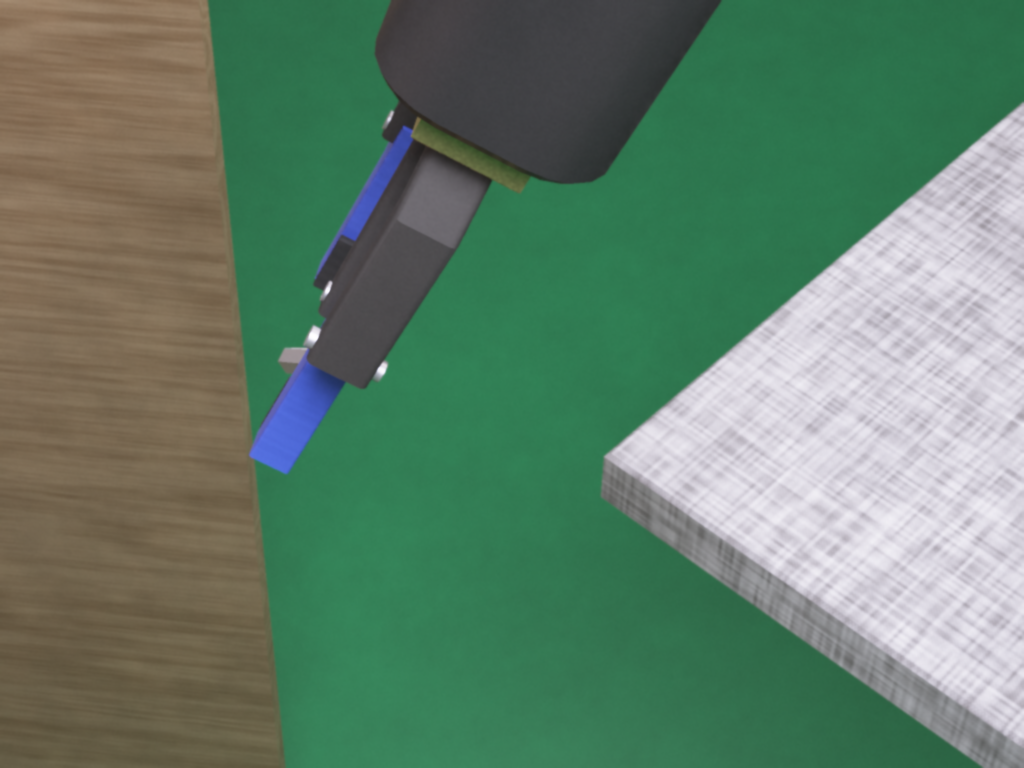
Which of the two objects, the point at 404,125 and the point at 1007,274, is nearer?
the point at 404,125

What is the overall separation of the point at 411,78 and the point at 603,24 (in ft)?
0.120

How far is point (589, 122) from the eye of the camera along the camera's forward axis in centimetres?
37.9

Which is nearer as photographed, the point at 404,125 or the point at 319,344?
the point at 319,344

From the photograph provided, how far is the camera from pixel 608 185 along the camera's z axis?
6.635ft

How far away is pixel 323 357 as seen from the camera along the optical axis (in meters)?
0.426

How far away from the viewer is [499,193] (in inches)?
79.22

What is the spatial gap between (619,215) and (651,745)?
0.566 m

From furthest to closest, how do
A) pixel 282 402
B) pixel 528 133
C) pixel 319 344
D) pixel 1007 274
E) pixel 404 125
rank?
pixel 1007 274, pixel 404 125, pixel 282 402, pixel 319 344, pixel 528 133

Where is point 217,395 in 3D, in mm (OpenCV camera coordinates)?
(-148, 6, 1101)

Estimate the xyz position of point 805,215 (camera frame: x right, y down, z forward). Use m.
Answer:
(0.267, -0.154, 2.001)

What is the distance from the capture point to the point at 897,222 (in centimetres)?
99.5

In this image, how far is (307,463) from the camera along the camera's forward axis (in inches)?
70.49

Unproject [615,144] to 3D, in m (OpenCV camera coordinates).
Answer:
(0.018, -0.042, 0.387)

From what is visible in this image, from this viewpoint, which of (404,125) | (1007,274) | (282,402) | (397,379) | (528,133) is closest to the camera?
(528,133)

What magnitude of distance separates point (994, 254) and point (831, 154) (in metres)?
1.090

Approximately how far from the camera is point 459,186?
0.399 metres

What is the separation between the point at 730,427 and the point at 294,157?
3.901 ft

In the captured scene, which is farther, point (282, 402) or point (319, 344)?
point (282, 402)

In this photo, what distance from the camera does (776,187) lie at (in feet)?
6.645

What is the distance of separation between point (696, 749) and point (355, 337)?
4.057 ft

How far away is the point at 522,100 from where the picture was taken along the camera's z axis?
0.377 m
